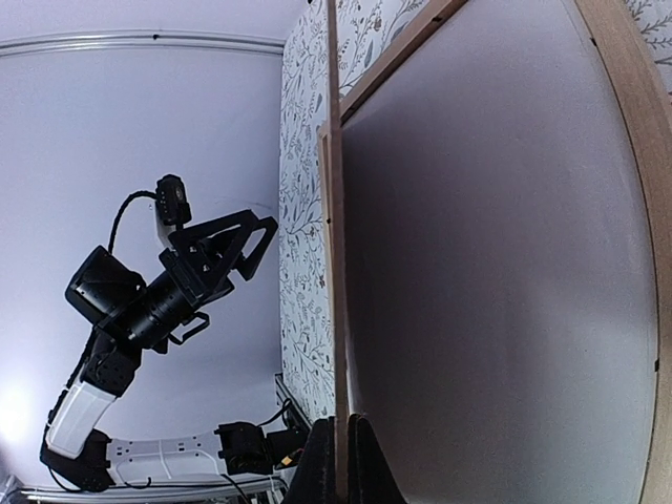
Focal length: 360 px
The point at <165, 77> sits 0.630 m from the camera.
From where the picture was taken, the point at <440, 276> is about 0.249 m away.
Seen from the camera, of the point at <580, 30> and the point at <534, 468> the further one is the point at <534, 468>.
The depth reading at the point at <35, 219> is 0.539 m.
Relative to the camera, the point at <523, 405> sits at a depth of 0.173 m.
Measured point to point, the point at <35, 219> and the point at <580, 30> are 0.840 m apart.
